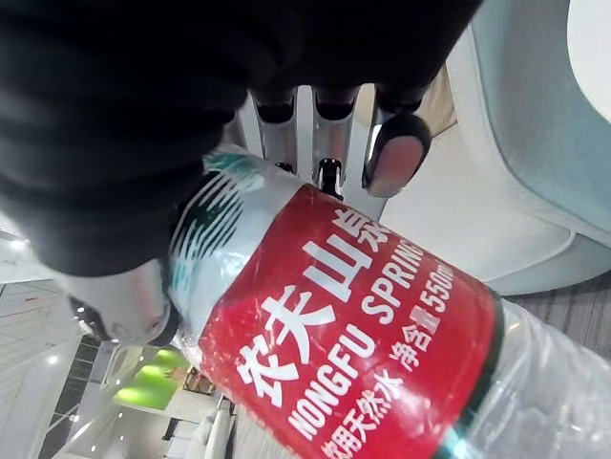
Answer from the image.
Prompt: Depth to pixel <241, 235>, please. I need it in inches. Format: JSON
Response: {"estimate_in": 3}

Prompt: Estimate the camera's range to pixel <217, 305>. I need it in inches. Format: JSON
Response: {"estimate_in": 3}

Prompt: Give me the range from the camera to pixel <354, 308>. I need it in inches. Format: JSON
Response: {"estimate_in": 3}

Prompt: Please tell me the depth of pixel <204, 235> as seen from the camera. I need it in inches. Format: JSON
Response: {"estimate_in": 3}

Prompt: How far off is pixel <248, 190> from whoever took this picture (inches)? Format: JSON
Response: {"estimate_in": 3}

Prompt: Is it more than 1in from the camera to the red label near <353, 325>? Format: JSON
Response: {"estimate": true}

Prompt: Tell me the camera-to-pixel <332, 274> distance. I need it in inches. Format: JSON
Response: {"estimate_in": 3}

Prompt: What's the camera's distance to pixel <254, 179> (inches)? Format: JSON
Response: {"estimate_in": 3}

